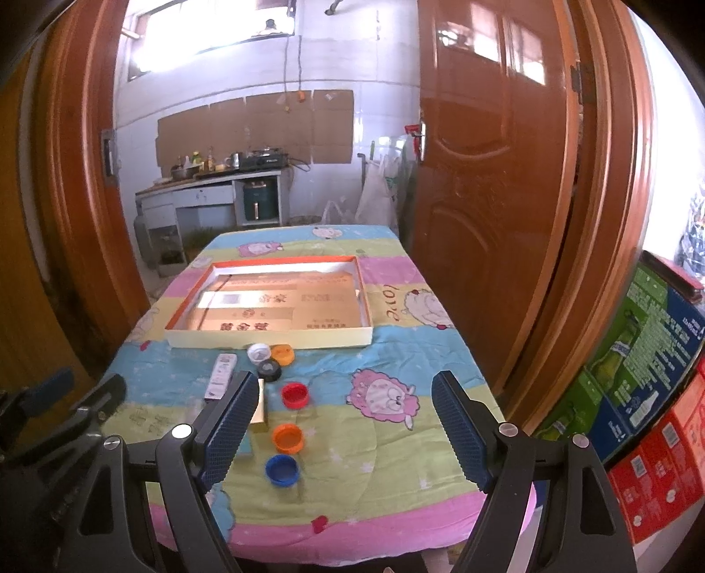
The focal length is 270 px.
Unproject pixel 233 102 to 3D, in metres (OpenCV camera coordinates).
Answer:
(-0.950, -1.663, 1.674)

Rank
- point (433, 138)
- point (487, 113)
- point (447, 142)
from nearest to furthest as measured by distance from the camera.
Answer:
point (487, 113) → point (447, 142) → point (433, 138)

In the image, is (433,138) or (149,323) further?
(433,138)

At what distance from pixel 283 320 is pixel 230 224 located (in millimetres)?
1929

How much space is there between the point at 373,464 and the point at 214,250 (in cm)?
66.2

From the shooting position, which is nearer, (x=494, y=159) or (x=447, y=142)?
(x=494, y=159)

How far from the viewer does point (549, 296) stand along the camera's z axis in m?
0.495

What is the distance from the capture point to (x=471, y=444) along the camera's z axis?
70 mm

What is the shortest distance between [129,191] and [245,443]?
2961 millimetres

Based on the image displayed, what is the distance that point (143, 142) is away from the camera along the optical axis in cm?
168.7

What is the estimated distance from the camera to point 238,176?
5.104ft

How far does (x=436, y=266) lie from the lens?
104.8 centimetres

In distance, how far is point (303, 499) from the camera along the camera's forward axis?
0.188 m

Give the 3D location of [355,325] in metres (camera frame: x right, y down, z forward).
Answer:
(0.011, 0.034, 0.396)

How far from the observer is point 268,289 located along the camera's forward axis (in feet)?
1.565

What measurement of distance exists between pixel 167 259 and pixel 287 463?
2.315 m

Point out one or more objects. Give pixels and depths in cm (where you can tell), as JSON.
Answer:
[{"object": "shallow white box tray", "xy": [269, 339], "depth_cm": 34.2}, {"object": "pastel cartoon-sheep cloth", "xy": [388, 396], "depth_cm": 28.9}, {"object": "red cap", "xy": [295, 394], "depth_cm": 28.5}, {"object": "black cap", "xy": [269, 369], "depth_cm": 30.8}, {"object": "blue cap", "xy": [282, 469], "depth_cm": 20.8}, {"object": "tan box", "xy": [260, 412]}]

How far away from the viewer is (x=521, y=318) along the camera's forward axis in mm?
554
